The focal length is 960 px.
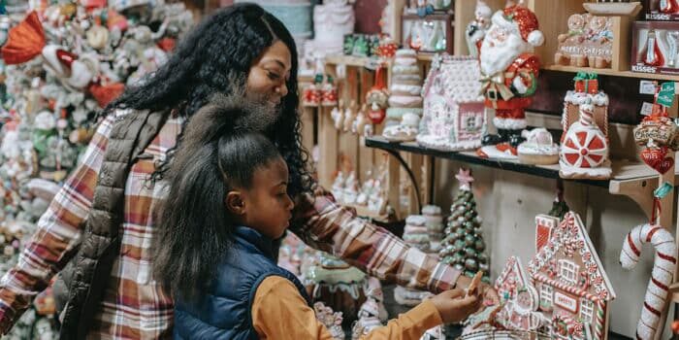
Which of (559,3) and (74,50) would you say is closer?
(559,3)

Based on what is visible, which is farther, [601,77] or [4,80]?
[4,80]

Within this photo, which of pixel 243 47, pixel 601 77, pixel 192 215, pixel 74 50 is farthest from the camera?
pixel 74 50

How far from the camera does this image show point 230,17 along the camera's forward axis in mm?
2170

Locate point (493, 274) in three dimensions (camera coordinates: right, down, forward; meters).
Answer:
(0.46, 0.31, 2.89)

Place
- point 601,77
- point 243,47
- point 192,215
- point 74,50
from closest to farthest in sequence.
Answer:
point 192,215, point 243,47, point 601,77, point 74,50

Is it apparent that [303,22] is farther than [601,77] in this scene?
Yes

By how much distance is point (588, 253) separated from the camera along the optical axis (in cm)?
220

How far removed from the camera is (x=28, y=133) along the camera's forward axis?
3.59 meters

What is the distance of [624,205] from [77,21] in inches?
80.7

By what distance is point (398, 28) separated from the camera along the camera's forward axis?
306 centimetres

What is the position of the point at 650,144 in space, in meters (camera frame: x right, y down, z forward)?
(0.67, -0.06, 2.07)

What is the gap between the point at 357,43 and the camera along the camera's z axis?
10.8 ft

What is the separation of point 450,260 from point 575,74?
2.02ft

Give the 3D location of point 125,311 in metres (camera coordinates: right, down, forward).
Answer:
(-0.48, 0.32, 2.15)

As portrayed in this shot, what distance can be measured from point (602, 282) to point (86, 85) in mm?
2068

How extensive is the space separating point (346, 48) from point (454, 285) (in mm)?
1433

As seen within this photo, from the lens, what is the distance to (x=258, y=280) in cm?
168

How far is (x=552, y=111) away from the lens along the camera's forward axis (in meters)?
2.69

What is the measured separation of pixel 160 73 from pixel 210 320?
0.70 m

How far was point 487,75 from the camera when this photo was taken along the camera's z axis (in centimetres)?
250

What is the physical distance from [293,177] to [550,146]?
2.09 feet

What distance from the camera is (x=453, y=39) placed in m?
2.90
